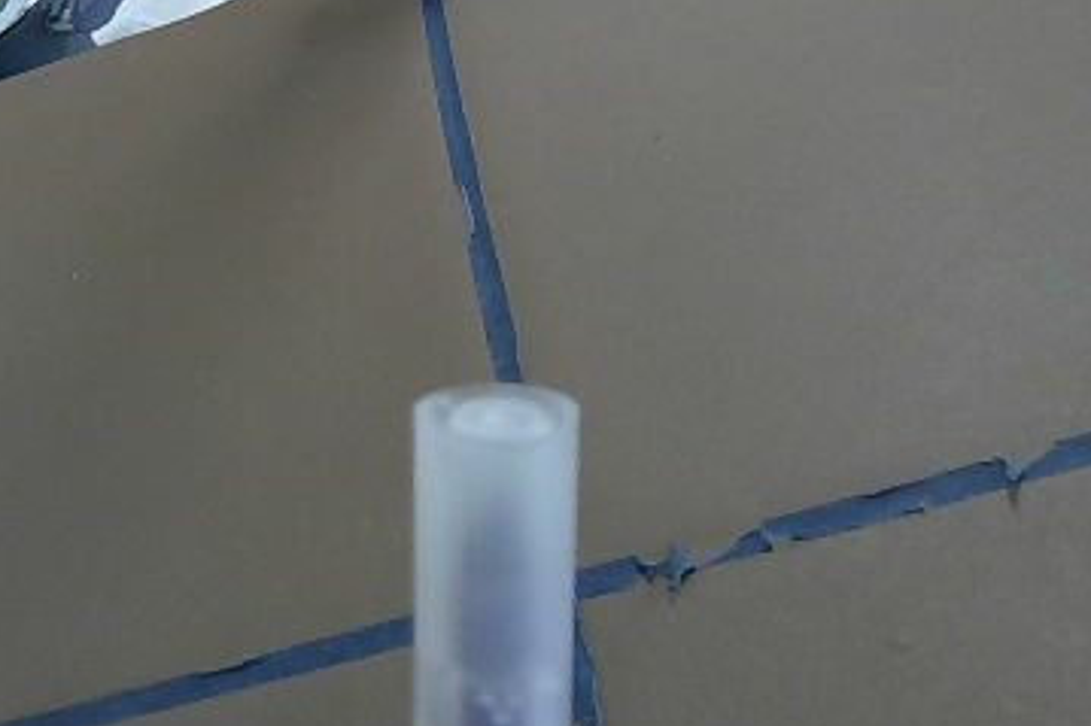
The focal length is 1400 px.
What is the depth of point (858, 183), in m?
0.476
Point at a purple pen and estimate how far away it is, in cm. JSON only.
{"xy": [496, 448], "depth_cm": 13.1}
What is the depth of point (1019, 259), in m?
0.428
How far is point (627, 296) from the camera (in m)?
0.472
